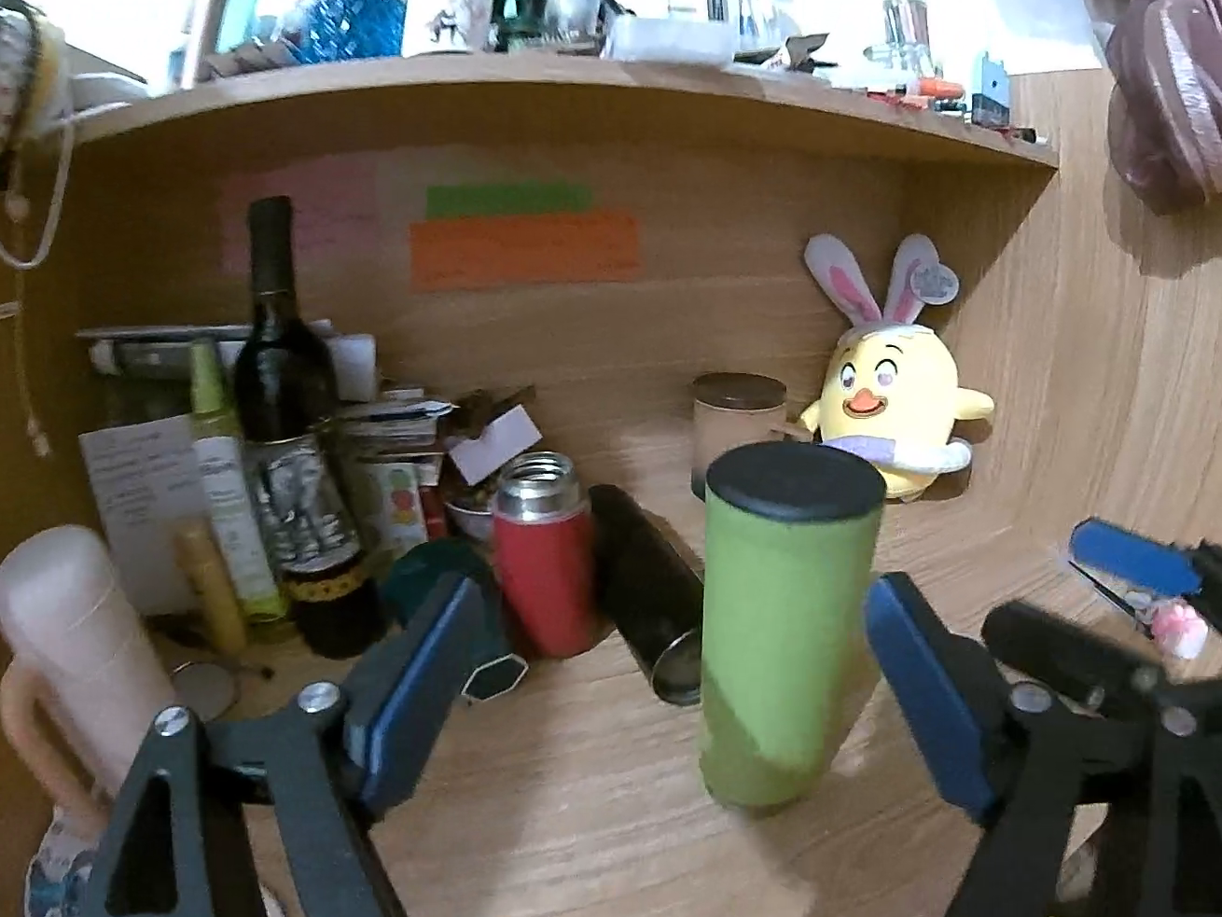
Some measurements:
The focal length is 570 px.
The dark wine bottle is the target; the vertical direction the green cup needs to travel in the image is up.
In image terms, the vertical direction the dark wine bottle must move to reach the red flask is down.
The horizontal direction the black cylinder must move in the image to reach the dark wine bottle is left.
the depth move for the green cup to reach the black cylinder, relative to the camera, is farther
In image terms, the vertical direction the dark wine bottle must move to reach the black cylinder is down.
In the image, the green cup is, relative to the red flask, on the right.
